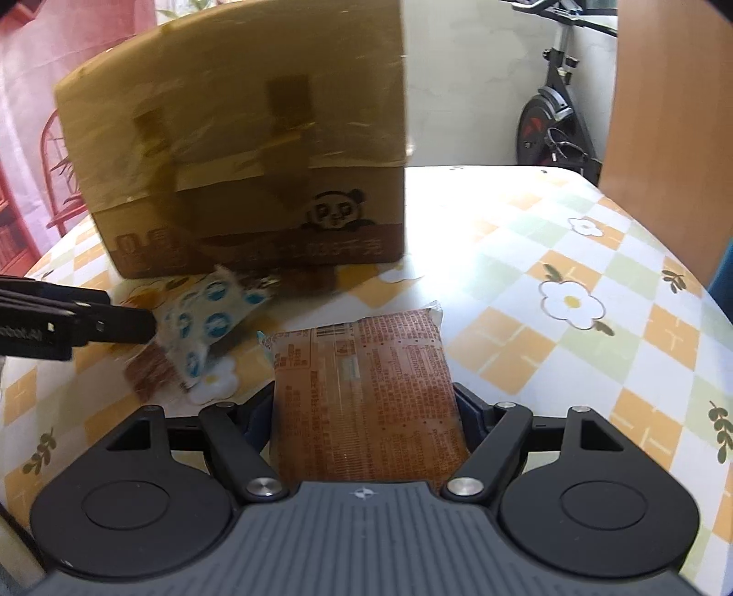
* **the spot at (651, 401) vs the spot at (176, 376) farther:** The spot at (176, 376)
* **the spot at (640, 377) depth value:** 0.168 meters
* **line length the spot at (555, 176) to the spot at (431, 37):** 1.257 meters
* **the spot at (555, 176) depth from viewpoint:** 0.427 meters
